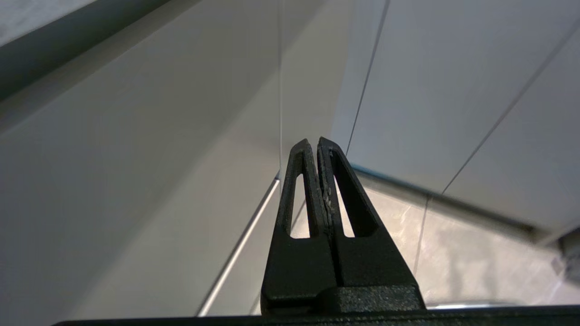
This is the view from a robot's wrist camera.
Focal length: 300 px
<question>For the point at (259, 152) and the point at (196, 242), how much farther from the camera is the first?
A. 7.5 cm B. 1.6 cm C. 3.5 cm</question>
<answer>A.</answer>
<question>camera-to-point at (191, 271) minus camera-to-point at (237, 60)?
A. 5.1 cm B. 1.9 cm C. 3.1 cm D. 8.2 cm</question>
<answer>A.</answer>
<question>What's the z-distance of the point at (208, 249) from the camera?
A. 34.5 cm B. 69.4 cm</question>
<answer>A.</answer>
